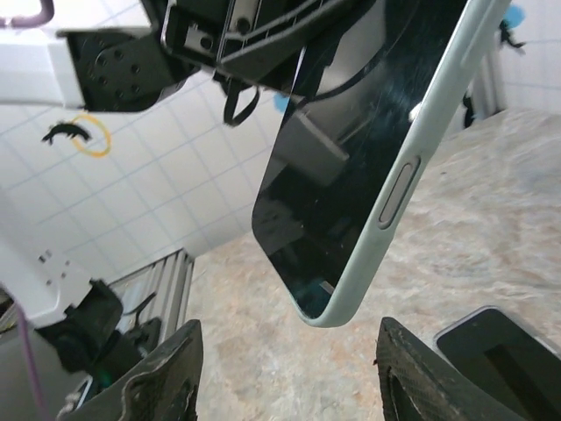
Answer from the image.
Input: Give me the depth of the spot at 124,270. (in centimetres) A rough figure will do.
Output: 76
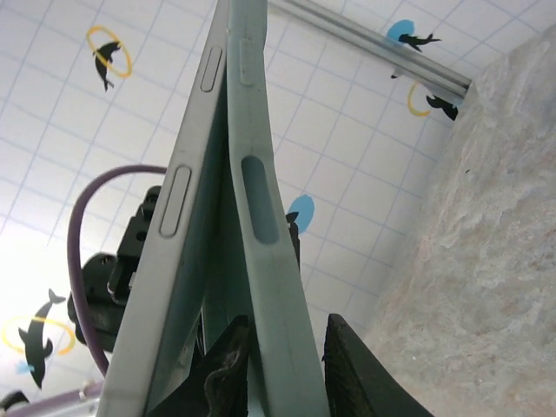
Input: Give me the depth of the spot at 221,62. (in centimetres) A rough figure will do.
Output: 10
